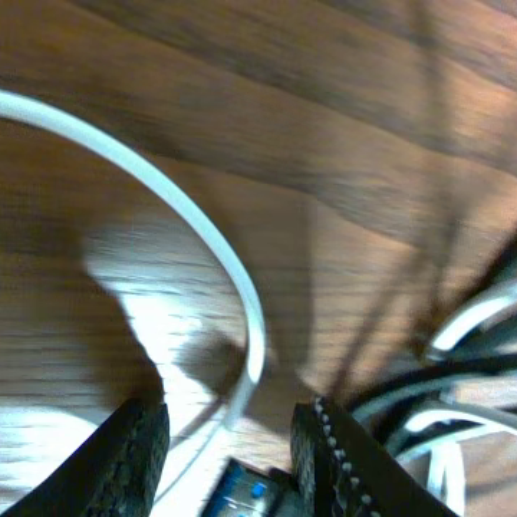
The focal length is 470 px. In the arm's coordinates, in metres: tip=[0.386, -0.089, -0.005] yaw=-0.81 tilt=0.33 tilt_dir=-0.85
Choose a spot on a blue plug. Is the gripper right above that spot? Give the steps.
Blue plug: at (247, 496)
Going straight down, the gripper lands at: (215, 405)
Offset right in the image ≈ 0.007 m
Offset up in the image ≈ -0.030 m
Image right, in the arm's axes = (cos(yaw), sin(yaw)) = (cos(-0.81), sin(-0.81)) = (0.689, -0.724)
Image up, in the arm's axes = (-sin(yaw), cos(yaw)) = (0.724, 0.689)
Move = offset right · image right + offset up · image up = 0.007 · (0.689, -0.724) + (-0.030) · (0.724, 0.689) = (-0.017, -0.026) m
Target = tip + move = (0.386, -0.089) + (-0.017, -0.026) = (0.369, -0.115) m
Length of the move = √((-0.017)² + (-0.026)²) = 0.031 m
Lined up (within 0.02 m)? 0.031 ≥ 0.02, so no
